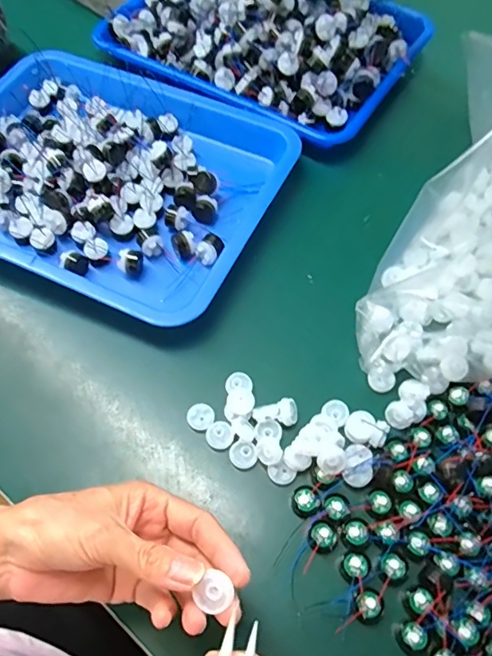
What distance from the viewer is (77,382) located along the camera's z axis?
15.95 inches

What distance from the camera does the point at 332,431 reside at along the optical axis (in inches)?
14.51

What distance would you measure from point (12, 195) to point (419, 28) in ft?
1.625

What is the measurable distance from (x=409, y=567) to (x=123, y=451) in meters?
0.224

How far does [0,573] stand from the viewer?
0.818 ft

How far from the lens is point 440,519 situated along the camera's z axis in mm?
344

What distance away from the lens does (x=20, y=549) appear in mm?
241

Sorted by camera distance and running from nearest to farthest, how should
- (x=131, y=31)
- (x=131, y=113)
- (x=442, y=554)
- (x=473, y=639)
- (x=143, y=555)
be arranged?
1. (x=143, y=555)
2. (x=473, y=639)
3. (x=442, y=554)
4. (x=131, y=113)
5. (x=131, y=31)

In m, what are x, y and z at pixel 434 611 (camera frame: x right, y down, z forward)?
(0.124, 0.187, 0.310)

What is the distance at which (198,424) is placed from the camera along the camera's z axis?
383mm

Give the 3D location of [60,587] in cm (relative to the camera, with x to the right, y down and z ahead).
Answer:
(-10.2, 14.3, 25.4)

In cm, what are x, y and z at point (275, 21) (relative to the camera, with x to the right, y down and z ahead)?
(3.0, -31.9, 57.2)

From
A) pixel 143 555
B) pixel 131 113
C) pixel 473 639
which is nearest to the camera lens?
pixel 143 555

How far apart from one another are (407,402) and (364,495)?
81mm

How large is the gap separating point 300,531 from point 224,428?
94mm

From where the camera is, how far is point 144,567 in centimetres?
23.7

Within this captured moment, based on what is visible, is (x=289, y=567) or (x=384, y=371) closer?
(x=289, y=567)

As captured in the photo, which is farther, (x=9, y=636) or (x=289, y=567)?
(x=9, y=636)

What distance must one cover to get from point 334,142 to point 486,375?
11.10 inches

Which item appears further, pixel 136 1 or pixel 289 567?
pixel 136 1

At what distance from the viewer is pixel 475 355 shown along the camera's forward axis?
1.346 feet

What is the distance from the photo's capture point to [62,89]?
57.3 centimetres

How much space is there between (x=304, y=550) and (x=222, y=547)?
0.340 ft
